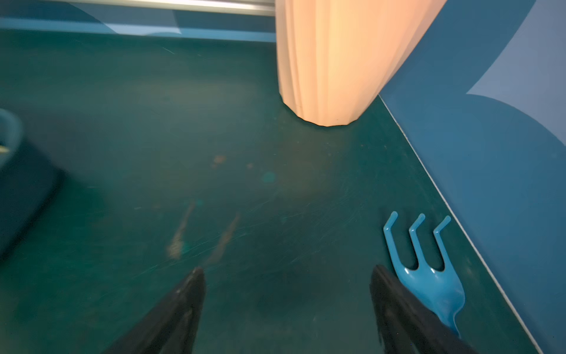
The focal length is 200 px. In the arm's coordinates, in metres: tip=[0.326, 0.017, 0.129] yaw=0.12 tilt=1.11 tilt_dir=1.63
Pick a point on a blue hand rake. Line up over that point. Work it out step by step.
Blue hand rake: pixel (429, 276)
Spot straight below the gripper: (271, 306)
Error right in the image ≈ 0.175 m
Error up in the image ≈ 0.029 m
Image right, in the arm's axes = (cos(yaw), sin(yaw)) = (cos(0.12), sin(0.12)) = (0.993, 0.120)
Image up, in the arm's axes = (-sin(yaw), cos(yaw)) = (-0.120, 0.993)
Move = error right × image right + error up × image up = 0.175 × (0.993, 0.120) + 0.029 × (-0.120, 0.993) = (0.170, 0.050) m
Goal = tip + move = (0.326, 0.017) + (0.170, 0.050) = (0.496, 0.067) m
Length of the move = √(0.170² + 0.050²) = 0.177 m
Lined up before the move (within 0.02 m)? 0.177 ≥ 0.02, so no
